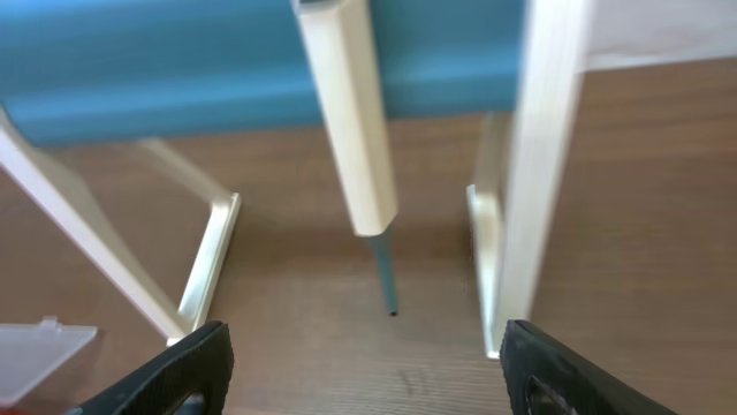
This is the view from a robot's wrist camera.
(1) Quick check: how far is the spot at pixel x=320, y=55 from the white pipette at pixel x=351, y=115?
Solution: 2.6 centimetres.
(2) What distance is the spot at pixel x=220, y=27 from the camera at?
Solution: 15.5 centimetres.
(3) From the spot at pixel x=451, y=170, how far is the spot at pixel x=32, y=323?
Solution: 48.6 centimetres.
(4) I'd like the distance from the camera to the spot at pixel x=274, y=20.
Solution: 15.0 centimetres.
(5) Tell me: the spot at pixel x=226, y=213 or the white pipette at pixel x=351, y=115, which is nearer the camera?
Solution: The white pipette at pixel x=351, y=115.
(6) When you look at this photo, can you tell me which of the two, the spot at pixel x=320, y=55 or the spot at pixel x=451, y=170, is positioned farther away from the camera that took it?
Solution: The spot at pixel x=451, y=170.
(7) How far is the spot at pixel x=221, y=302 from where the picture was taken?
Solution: 37.8 centimetres.
